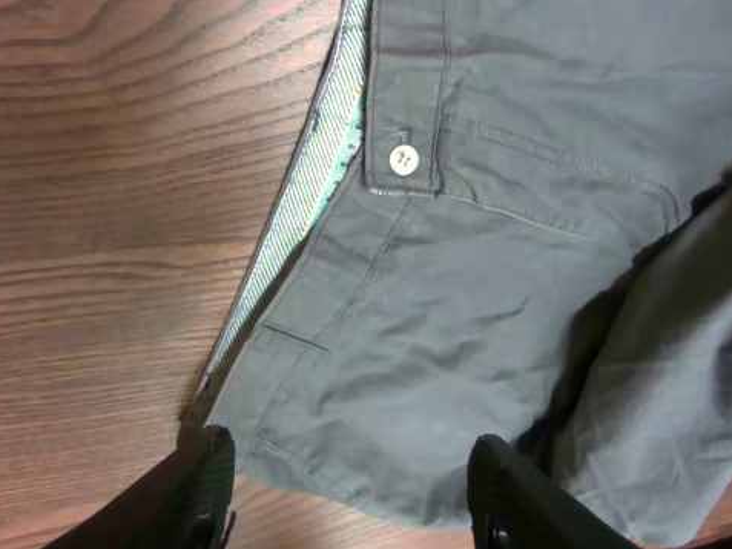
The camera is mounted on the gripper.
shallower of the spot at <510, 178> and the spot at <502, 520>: the spot at <502, 520>
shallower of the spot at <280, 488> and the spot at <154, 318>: the spot at <154, 318>
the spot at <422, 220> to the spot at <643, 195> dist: 14.9cm
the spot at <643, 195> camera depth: 31.9cm
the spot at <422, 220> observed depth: 28.7cm
